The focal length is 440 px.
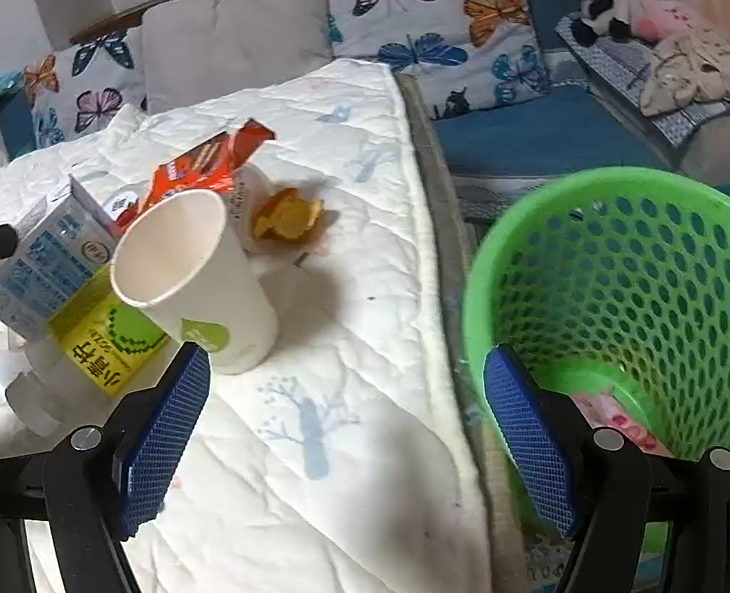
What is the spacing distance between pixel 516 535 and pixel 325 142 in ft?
1.207

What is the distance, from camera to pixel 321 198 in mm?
342

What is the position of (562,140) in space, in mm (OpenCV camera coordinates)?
(467, -351, 908)

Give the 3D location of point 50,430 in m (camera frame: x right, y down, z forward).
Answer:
(-0.184, 0.088, 0.204)

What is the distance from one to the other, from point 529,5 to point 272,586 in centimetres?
138.0

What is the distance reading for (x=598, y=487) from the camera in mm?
67

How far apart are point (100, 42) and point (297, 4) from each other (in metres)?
0.642

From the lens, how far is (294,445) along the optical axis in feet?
0.673

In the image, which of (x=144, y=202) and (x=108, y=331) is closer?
(x=108, y=331)

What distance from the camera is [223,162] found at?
0.241 metres

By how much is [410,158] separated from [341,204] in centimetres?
7.8

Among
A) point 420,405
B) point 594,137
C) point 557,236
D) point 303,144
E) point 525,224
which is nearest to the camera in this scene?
point 420,405

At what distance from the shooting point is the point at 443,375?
8.62 inches

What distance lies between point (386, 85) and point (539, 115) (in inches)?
28.06

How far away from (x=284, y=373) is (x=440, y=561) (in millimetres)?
128

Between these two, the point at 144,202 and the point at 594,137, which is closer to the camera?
the point at 144,202

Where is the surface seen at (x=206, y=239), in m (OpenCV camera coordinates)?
(-0.084, -0.029, 0.222)

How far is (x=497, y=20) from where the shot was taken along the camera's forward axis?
37.78 inches

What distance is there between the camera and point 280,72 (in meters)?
1.039

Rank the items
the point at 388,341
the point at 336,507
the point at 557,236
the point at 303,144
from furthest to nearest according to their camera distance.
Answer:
the point at 303,144 > the point at 557,236 > the point at 388,341 > the point at 336,507

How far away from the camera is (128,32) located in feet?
3.343

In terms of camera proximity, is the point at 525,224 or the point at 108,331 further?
the point at 525,224

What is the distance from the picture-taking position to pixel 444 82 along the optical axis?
1029 millimetres
